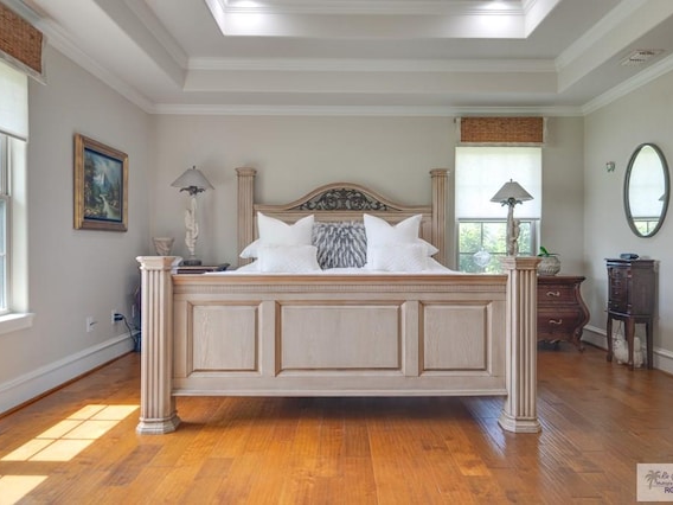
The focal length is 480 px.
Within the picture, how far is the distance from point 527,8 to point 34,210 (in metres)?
4.04

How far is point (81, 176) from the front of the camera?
3.80 m

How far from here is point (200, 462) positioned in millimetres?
2250

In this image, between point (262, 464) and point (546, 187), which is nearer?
point (262, 464)

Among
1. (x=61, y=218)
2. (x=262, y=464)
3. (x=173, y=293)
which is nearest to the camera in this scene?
(x=262, y=464)

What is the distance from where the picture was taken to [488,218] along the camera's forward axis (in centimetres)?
522

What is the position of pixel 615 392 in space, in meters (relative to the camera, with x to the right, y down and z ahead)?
(1.96, 0.99, 3.31)

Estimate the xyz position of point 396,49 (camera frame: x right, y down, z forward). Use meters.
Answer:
(0.54, -1.82, 4.27)

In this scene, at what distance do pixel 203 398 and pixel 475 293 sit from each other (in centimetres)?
190

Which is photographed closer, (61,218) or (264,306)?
(264,306)

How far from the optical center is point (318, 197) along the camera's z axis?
16.6 ft

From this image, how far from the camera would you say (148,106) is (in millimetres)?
5072

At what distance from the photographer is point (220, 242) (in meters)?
5.22

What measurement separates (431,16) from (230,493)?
377cm

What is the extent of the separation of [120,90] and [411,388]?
12.4 ft

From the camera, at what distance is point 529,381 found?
258 cm

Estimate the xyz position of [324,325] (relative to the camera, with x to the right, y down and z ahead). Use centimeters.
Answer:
(-7, 41, 271)

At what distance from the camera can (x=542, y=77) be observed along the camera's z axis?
15.2 ft

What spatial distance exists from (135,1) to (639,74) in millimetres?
4176

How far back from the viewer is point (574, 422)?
275 centimetres

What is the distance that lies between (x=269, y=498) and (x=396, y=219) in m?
3.43

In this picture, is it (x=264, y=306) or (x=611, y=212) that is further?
(x=611, y=212)

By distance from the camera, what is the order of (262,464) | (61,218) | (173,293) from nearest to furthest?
1. (262,464)
2. (173,293)
3. (61,218)
